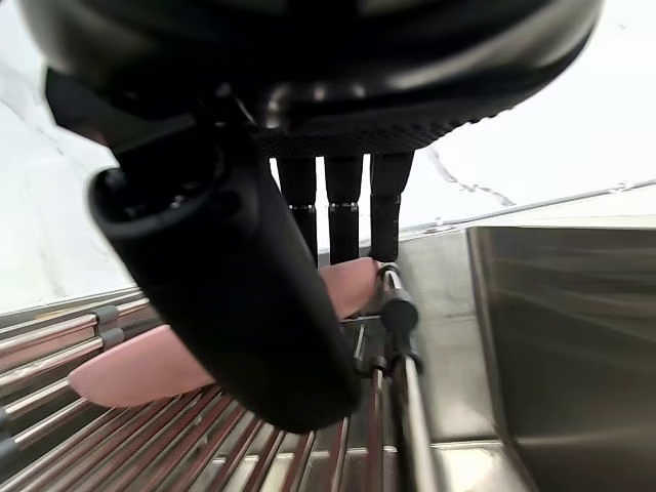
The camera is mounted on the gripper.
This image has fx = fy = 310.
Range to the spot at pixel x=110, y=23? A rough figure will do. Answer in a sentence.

Along the camera's viewing axis, the spot at pixel x=110, y=23 is 4 centimeters out.

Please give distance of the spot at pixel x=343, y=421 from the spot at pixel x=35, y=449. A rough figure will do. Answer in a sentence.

The spot at pixel x=35, y=449 lies at a distance from the spot at pixel x=343, y=421 of about 16 centimeters.

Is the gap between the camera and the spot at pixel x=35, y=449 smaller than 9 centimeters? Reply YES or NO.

NO

